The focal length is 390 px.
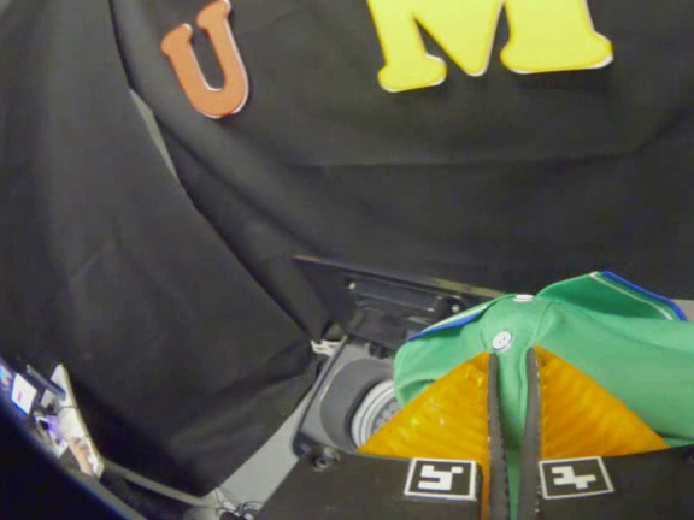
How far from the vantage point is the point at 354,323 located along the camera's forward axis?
63.7 cm

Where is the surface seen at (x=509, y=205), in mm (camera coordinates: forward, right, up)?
(667, 299, 116)

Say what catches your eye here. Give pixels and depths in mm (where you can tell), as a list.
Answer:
- green garment (652, 358)
- washing machine (357, 400): 667 mm

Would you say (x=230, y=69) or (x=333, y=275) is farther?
(x=230, y=69)

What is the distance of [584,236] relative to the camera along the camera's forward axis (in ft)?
2.09

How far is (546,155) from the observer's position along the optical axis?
0.54m

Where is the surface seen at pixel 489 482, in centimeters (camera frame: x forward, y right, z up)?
(7.1, 2.4, -6.0)

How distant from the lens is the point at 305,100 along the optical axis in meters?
0.72

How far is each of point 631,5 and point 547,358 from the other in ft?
1.64

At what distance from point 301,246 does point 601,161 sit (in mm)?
899

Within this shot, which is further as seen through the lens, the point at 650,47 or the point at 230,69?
the point at 230,69

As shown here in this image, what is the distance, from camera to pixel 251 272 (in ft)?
4.41

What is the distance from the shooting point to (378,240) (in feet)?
3.21

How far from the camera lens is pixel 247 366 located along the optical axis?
1.42 metres

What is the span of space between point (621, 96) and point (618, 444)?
54.5cm

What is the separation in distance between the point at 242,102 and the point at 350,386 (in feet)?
2.34

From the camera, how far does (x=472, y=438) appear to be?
0.293 ft

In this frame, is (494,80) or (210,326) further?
(210,326)
